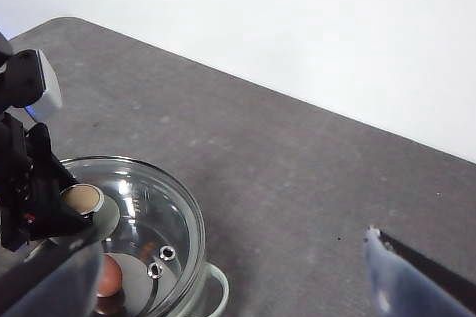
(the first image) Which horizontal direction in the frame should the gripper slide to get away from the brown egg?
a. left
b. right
b
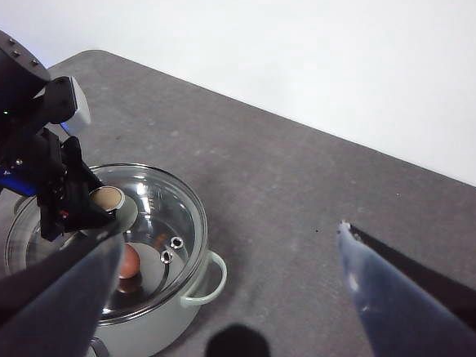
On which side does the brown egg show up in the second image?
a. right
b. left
b
